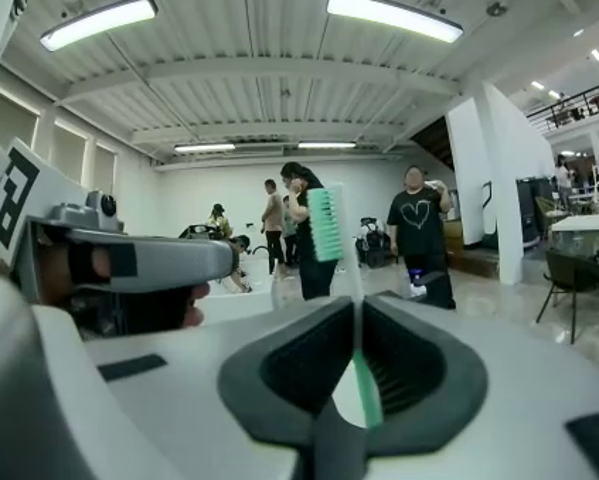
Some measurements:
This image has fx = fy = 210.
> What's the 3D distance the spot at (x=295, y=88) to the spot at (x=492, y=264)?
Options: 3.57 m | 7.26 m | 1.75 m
3.57 m
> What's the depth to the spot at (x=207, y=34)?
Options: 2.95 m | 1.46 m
1.46 m
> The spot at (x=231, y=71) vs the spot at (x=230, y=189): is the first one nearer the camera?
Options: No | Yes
Yes
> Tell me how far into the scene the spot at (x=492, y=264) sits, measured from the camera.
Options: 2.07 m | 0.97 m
2.07 m
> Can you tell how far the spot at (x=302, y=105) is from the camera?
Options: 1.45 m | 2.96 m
2.96 m
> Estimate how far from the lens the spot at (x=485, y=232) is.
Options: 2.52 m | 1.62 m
2.52 m
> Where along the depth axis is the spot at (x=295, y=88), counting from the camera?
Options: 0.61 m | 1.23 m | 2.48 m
2.48 m
